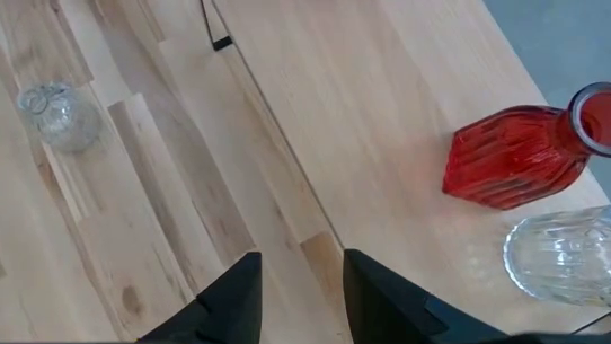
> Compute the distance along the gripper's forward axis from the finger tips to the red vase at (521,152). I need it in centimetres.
Looking down the gripper's axis, the fingertips are behind the red vase at (521,152) by 11.6 centimetres.
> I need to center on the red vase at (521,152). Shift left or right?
In this image, the red vase at (521,152) sits on the gripper's right.
